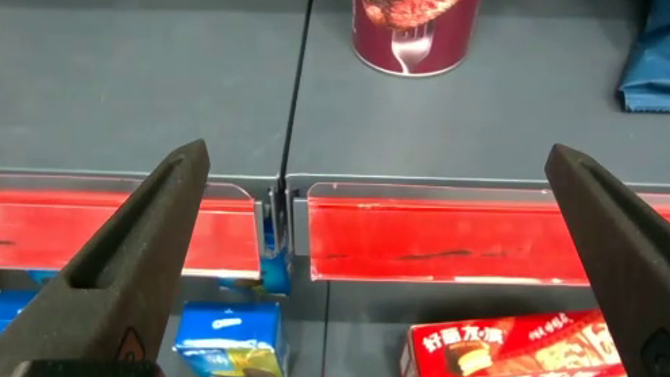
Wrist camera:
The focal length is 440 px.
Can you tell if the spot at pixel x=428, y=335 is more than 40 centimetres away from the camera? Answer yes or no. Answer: yes
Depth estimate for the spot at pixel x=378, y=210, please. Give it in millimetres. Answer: 199 millimetres
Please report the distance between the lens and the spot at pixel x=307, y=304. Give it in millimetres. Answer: 617 millimetres
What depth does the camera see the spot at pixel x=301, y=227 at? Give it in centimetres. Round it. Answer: 21 centimetres
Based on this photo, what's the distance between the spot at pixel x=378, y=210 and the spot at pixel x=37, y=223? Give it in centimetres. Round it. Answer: 16 centimetres
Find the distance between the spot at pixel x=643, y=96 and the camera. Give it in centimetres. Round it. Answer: 22 centimetres
